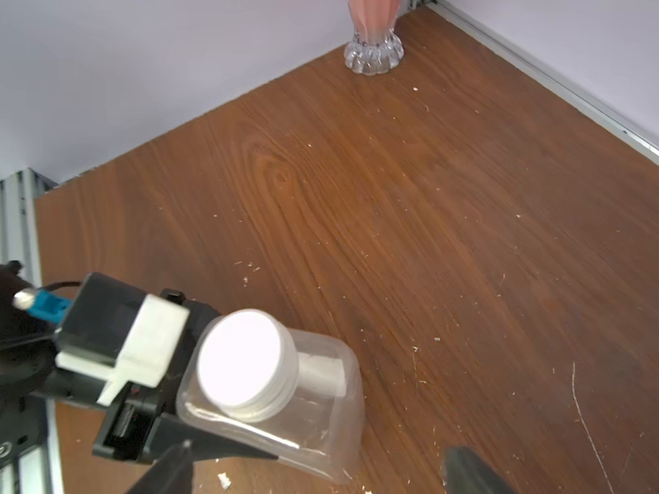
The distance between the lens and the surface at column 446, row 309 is 14 inches.
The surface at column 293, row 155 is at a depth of 19 inches.
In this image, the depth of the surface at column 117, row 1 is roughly 17 inches.
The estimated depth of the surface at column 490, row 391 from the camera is 12 inches.
